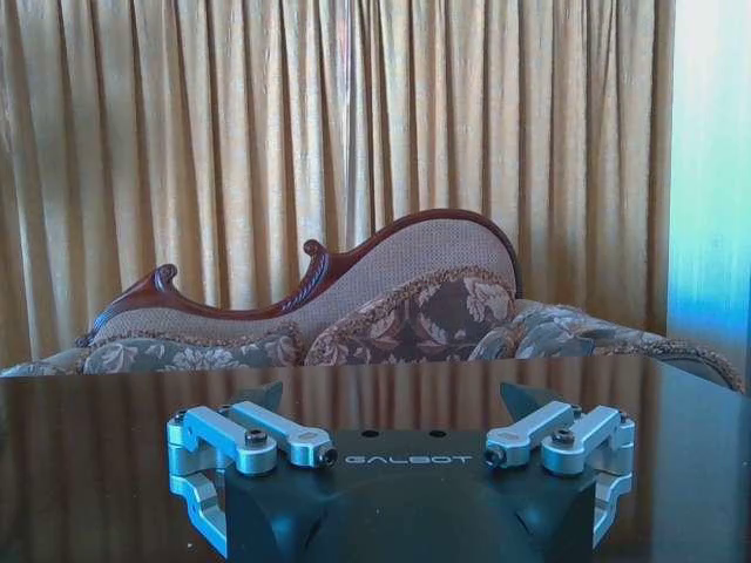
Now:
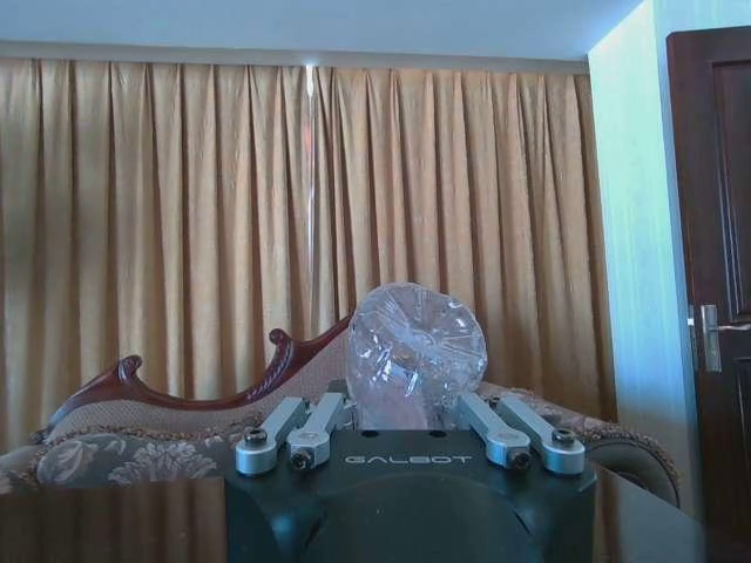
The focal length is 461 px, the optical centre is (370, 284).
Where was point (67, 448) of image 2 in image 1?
[110, 350]
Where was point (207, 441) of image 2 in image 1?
[243, 349]
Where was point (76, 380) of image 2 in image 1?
[117, 287]
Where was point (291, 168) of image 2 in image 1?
[325, 69]
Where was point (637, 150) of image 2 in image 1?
[728, 38]
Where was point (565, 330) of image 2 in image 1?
[614, 251]
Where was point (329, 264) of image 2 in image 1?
[365, 176]
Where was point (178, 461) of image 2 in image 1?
[216, 366]
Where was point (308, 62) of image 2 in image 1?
out of view
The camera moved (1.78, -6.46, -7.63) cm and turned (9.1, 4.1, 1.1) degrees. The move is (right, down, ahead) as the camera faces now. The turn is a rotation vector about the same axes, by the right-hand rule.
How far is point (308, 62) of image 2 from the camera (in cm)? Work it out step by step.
Same point in image 1: out of view, so can't triangulate
Depth by eye ≈ 241.8 cm
